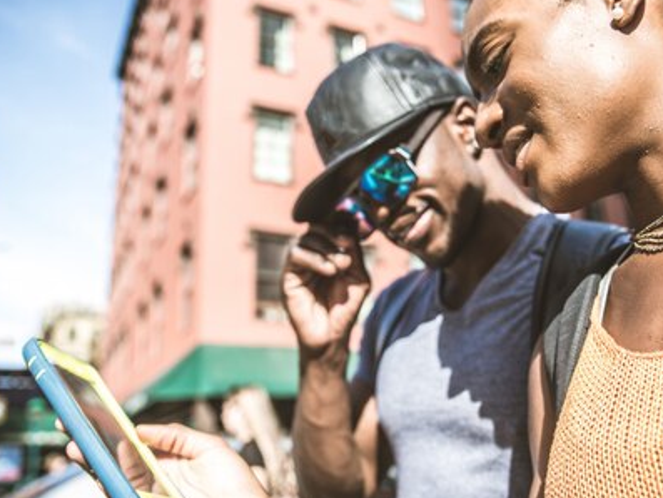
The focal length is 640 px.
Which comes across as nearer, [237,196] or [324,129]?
[324,129]

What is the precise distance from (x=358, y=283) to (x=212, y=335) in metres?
12.9

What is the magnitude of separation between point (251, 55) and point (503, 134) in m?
16.5

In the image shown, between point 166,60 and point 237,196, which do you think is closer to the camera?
point 237,196

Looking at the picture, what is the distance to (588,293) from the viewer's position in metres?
1.28

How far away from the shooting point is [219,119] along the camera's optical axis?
1628 cm

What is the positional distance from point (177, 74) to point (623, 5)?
2059 centimetres

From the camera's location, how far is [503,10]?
1.36m

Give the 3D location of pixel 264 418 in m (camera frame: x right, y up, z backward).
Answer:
(-0.42, -1.09, -4.22)

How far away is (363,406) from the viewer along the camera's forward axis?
7.32 ft

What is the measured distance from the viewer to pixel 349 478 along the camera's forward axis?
206 centimetres

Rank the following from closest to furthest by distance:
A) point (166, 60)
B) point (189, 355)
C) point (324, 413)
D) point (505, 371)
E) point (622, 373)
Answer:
1. point (622, 373)
2. point (505, 371)
3. point (324, 413)
4. point (189, 355)
5. point (166, 60)

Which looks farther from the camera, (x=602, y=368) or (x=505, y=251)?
(x=505, y=251)

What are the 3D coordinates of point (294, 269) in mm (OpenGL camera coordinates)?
(-118, -69, -2144)

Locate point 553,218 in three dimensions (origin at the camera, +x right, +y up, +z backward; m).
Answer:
(0.68, 0.09, -1.91)

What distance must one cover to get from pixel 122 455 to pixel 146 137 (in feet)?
84.4

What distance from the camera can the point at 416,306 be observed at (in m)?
2.16

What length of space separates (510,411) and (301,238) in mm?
903

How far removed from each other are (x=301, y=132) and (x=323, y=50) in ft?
9.07

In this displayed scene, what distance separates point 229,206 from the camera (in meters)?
15.7

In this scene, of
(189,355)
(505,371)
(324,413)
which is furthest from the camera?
(189,355)

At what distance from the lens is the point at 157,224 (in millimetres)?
21350

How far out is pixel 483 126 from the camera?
145 cm
